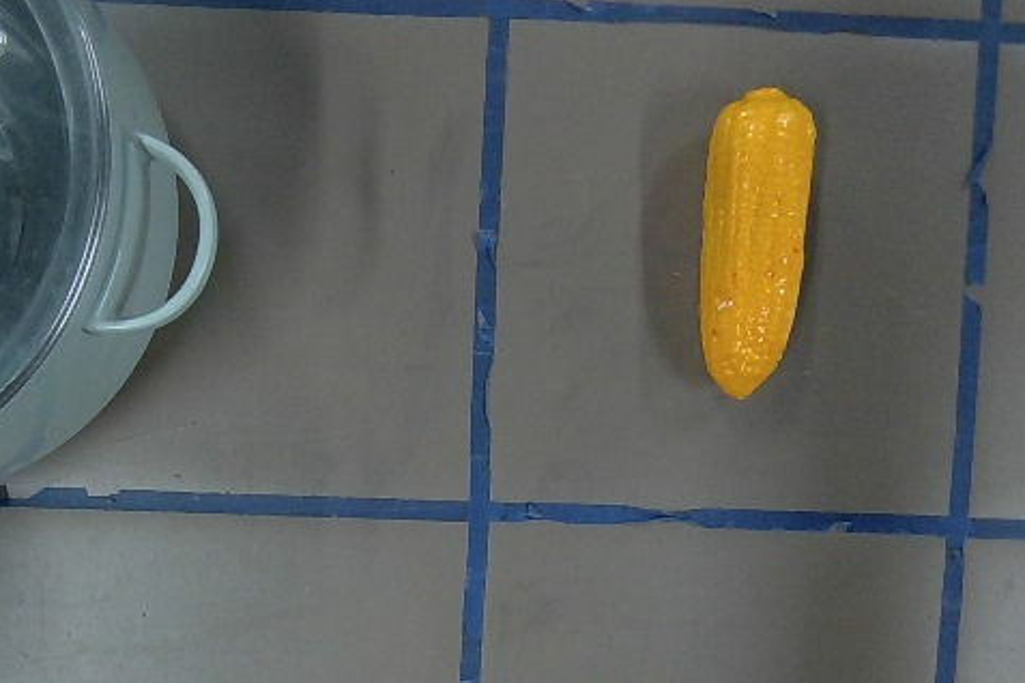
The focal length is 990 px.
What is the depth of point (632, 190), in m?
0.475
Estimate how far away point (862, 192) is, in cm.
47.7
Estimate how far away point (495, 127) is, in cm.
47.1
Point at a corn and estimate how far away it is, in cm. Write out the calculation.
Location: (763, 132)
Endpoints: (738, 398), (767, 88)
Size in pixels = √((767 − 738)² + (398 − 88)²) = 311 px
True size ≈ 13.8 cm
Distance from the camera = focal length × true size / size in pixels = 990 × 13.8 / 311 = 43.9 cm
